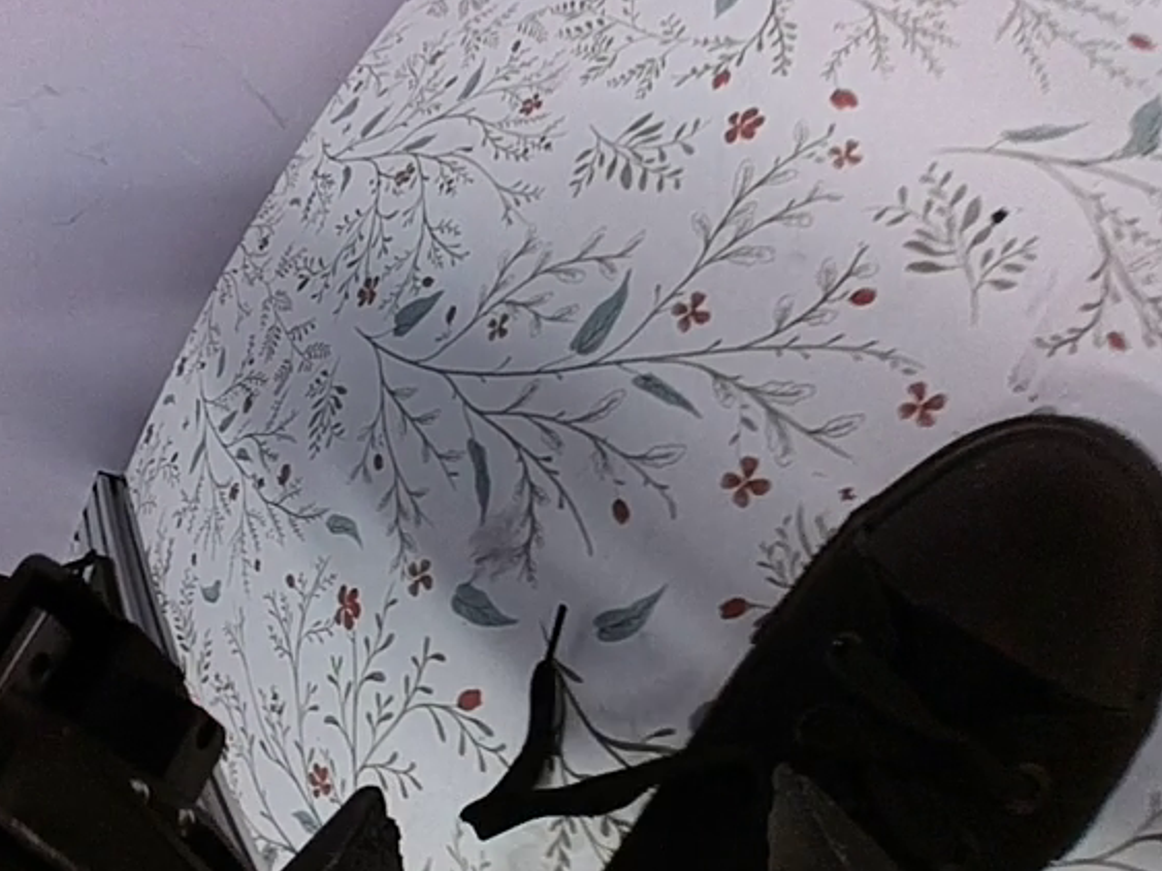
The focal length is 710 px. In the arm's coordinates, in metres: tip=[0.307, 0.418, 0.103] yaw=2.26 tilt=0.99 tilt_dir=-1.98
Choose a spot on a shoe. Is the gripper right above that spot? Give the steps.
Shoe: at (958, 673)
Spot straight below the gripper: (735, 787)
Error right in the picture ≈ 0.049 m
Error up in the picture ≈ 0.018 m
Picture right, in the arm's axes = (cos(yaw), sin(yaw)) = (cos(2.26), sin(2.26)) = (-0.636, 0.772)
Picture up, in the arm's axes = (-sin(yaw), cos(yaw)) = (-0.772, -0.636)
Move = error right · picture right + error up · picture up = 0.049 · (-0.636, 0.772) + 0.018 · (-0.772, -0.636) = (-0.045, 0.026) m
Goal = tip + move = (0.307, 0.418) + (-0.045, 0.026) = (0.262, 0.444) m
Length of the move = √((-0.045)² + 0.026²) = 0.052 m
Lined up (within 0.02 m)? 0.052 ≥ 0.02, so no
